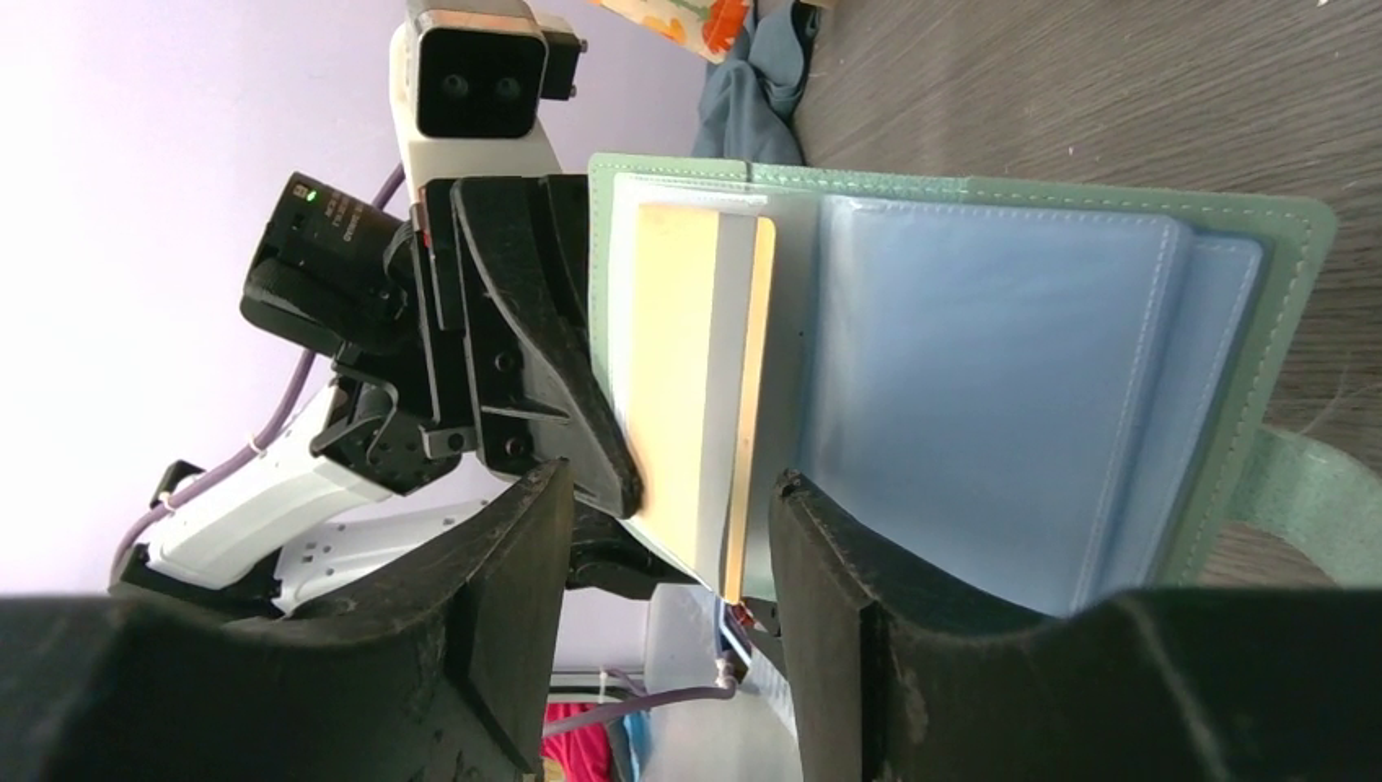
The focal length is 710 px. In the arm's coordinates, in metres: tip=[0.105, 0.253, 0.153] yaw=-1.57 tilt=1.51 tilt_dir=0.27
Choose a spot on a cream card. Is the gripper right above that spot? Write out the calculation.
Cream card: pixel (695, 373)
Spot straight below the gripper: (1215, 522)
Error right in the image ≈ 0.005 m (as if seen from straight overhead; perspective puts the point's pixel left of the landing spot)
Error up in the image ≈ 0.024 m
Image right, in the arm's axes = (cos(yaw), sin(yaw)) = (cos(-1.57), sin(-1.57)) = (0.001, -1.000)
Image up, in the arm's axes = (-sin(yaw), cos(yaw)) = (1.000, 0.001)
Move = error right · image right + error up · image up = 0.005 · (0.001, -1.000) + 0.024 · (1.000, 0.001) = (0.024, -0.005) m
Target = tip + move = (0.105, 0.253) + (0.024, -0.005) = (0.129, 0.248) m
Distance to move = √(0.024² + (-0.005)²) = 0.025 m
Lined up (within 0.02 m)? 0.025 ≥ 0.02, so no
